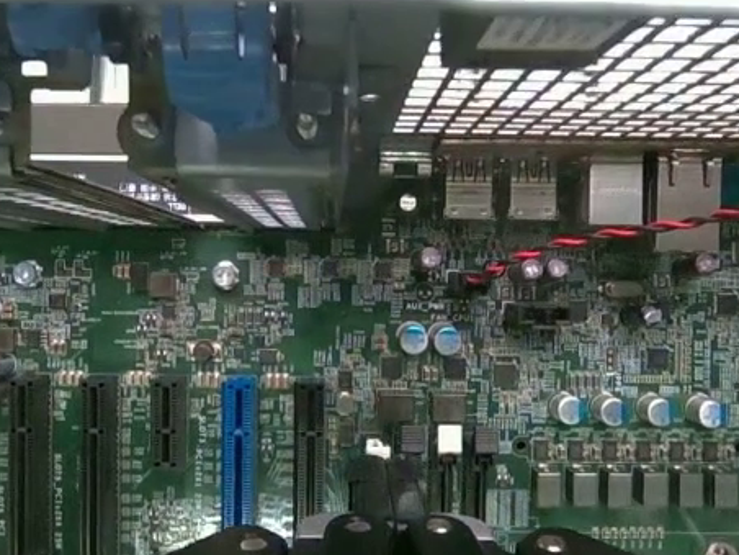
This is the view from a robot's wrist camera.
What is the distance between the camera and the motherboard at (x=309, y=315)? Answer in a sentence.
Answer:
The camera is 19 cm from the motherboard at (x=309, y=315).
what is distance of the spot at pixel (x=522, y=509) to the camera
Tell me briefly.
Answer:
Somewhere near 20 cm.
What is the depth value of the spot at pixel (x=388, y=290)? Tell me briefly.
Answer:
Roughly 19 cm from the viewpoint.
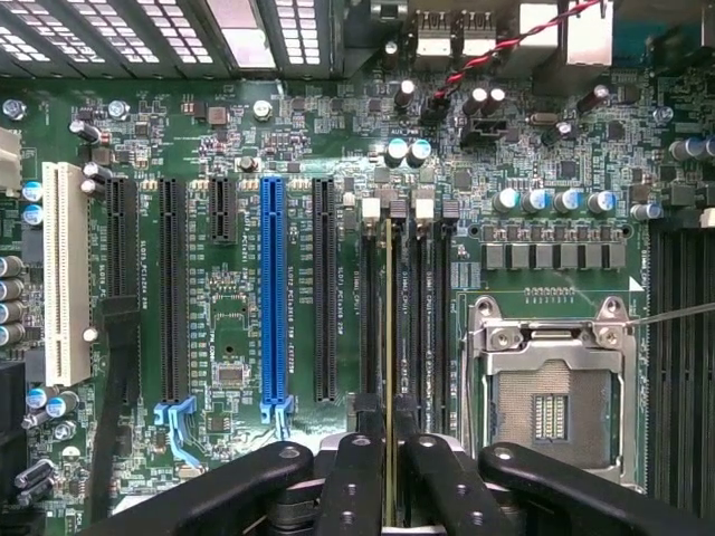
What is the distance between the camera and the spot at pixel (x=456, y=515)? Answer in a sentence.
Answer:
The camera is 8 cm from the spot at pixel (x=456, y=515).
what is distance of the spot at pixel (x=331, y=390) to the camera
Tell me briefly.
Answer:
Somewhere near 18 cm.
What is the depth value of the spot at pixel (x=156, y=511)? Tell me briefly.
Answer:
Roughly 8 cm from the viewpoint.
